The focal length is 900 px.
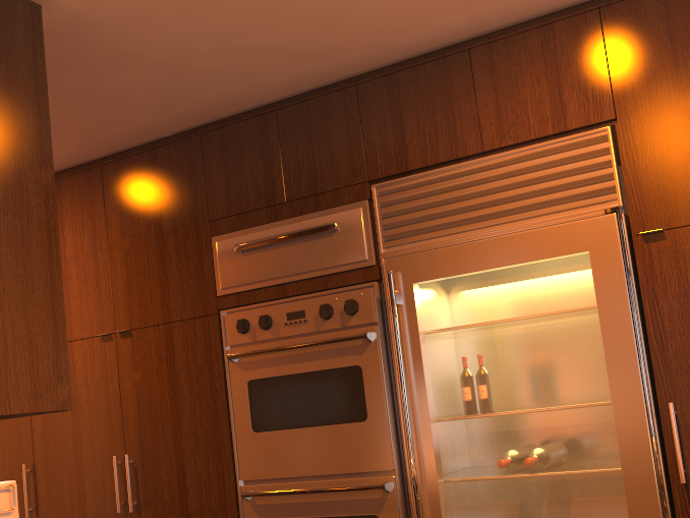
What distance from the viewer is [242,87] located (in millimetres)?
3600

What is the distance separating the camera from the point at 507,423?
3157 mm

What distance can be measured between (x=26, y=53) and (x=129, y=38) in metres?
0.53

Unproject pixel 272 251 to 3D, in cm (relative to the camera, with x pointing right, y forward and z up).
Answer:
(-30, 369, 3)

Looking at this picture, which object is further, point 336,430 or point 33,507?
point 33,507

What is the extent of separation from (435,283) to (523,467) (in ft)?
2.40

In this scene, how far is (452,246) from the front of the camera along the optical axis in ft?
10.8

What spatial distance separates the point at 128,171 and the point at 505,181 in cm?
181

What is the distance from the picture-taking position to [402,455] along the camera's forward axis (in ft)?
11.0

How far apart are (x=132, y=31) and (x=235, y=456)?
1.74 meters

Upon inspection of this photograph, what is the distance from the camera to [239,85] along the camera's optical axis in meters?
3.58

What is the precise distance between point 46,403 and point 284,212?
60.5 inches

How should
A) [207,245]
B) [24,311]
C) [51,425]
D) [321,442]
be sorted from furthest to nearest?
1. [51,425]
2. [207,245]
3. [321,442]
4. [24,311]

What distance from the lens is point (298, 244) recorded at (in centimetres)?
363

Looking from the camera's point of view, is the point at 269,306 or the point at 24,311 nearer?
the point at 24,311

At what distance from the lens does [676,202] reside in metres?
2.95

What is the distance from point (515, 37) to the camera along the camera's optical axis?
3.27 m

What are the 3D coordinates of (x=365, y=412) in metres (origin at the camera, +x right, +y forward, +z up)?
(0.08, 3.43, -0.59)

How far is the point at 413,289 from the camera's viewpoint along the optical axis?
132 inches

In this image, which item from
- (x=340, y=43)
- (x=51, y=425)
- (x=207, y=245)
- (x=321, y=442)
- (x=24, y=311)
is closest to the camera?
(x=24, y=311)

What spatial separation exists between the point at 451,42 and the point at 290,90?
0.69 metres

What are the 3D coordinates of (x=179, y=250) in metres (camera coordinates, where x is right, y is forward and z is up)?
(-0.73, 3.95, 0.04)

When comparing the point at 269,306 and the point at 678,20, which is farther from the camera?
the point at 269,306
